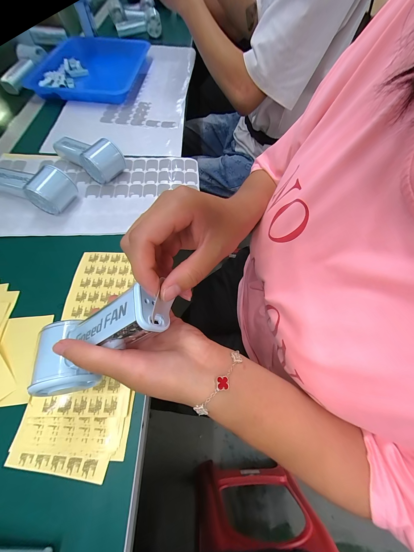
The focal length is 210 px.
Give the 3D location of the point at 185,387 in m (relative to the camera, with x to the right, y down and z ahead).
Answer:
(-0.016, 0.079, 0.149)

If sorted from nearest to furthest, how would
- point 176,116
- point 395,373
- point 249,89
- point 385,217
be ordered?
point 395,373
point 385,217
point 249,89
point 176,116

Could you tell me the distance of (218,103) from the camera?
902mm

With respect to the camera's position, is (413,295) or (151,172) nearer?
(413,295)

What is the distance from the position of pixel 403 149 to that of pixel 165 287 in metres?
0.195

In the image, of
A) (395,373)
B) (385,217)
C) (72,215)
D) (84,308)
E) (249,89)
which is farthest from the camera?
(249,89)

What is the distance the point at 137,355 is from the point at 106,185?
0.362 metres

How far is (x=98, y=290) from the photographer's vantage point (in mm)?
301

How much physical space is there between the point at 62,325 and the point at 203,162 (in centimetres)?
65.8

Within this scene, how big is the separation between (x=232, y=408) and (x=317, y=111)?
28.4cm

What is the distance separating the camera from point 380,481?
18.1cm

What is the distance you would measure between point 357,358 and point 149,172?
1.451 feet

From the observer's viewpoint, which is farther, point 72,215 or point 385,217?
point 72,215

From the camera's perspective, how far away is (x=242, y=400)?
0.160 meters

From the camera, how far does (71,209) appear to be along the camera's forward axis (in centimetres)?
37.1

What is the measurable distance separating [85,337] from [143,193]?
30.2cm

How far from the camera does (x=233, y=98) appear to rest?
0.430 metres

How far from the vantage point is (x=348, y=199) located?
177mm

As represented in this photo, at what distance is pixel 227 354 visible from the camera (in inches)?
7.02

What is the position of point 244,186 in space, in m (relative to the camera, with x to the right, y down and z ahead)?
(0.057, -0.135, 0.319)

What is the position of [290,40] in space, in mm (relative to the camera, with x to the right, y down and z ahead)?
(143, -405, 362)

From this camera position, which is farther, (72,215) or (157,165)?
(157,165)

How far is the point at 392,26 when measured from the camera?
156 mm
